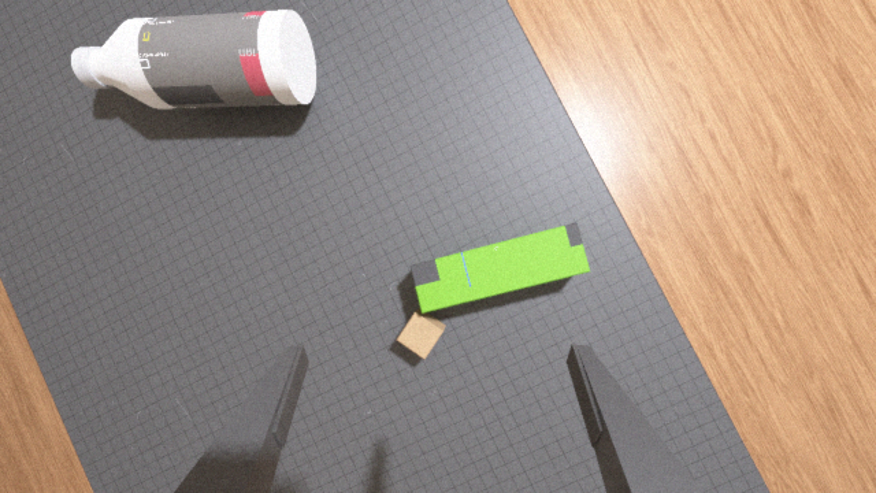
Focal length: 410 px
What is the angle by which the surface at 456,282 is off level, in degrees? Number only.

0

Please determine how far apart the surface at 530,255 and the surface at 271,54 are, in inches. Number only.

8.8

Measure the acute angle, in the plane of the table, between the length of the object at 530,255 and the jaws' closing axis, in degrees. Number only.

14

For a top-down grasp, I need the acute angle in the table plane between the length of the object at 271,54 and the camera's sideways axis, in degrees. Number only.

0

